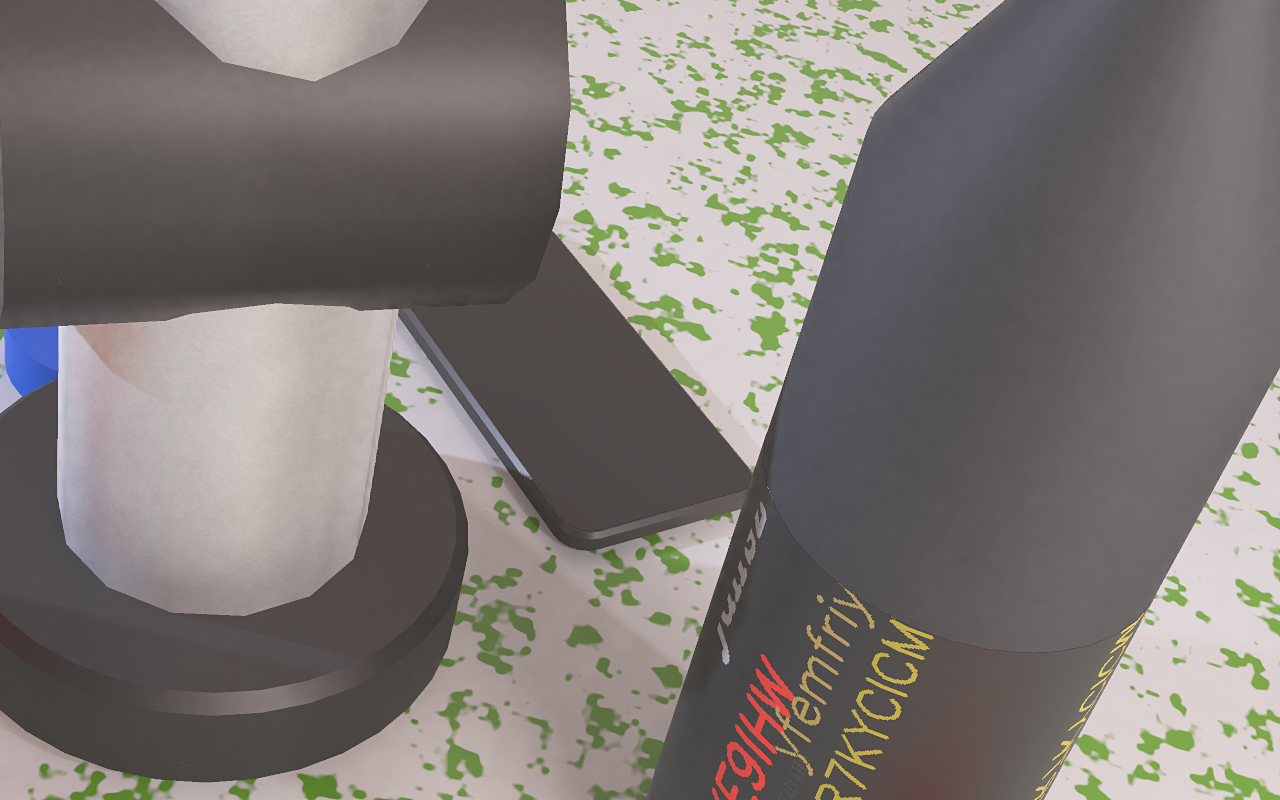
camera range to pixel [1023, 427]: 33.1 centimeters.
pixel [704, 761] depth: 42.7 centimeters.
range pixel [1023, 427] to the phone @ [581, 409]: 30.6 centimeters.
lens-to-phone @ [581, 409] distance: 62.4 centimeters.
